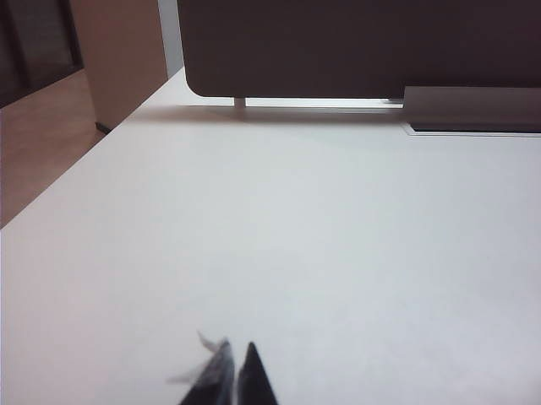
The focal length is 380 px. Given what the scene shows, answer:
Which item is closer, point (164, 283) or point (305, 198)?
point (164, 283)

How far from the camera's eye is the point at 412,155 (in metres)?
0.559

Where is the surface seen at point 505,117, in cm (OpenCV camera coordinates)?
(41.0, -15.5, 69.3)

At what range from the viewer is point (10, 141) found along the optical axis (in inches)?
91.31

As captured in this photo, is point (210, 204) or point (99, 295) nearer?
point (99, 295)

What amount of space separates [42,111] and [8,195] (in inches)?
50.07

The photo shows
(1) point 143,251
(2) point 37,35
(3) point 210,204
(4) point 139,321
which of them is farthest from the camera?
(2) point 37,35

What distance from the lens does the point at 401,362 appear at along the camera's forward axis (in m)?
0.259

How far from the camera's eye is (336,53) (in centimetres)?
66.4

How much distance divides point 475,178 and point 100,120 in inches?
91.05

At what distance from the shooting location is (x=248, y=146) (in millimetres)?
581

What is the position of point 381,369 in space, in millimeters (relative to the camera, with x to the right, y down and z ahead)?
(68, 110, 254)

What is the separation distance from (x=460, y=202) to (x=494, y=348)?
0.211m

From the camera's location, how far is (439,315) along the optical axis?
0.972ft

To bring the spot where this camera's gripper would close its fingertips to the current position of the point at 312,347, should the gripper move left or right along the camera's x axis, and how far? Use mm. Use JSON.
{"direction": "right", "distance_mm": 33}

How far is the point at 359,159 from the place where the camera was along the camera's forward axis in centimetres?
54.5

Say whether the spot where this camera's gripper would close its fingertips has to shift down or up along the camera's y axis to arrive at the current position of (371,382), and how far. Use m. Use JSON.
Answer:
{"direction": "down", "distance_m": 0.077}

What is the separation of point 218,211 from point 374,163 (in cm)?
23.8

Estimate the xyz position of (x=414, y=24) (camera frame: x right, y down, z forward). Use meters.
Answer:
(0.226, -0.296, 0.636)

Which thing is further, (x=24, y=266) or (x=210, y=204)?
(x=210, y=204)

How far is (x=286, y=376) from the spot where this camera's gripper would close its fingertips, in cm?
17.1

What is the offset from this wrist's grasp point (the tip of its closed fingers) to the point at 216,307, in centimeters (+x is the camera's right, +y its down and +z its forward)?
(-3.8, 4.3, 20.4)

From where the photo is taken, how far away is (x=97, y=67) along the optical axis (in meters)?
2.089

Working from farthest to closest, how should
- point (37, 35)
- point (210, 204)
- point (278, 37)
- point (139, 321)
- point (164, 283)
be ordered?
point (37, 35)
point (278, 37)
point (210, 204)
point (164, 283)
point (139, 321)

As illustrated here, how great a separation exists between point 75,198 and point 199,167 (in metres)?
0.152

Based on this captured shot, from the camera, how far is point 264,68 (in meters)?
0.679

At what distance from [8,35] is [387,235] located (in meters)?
3.517
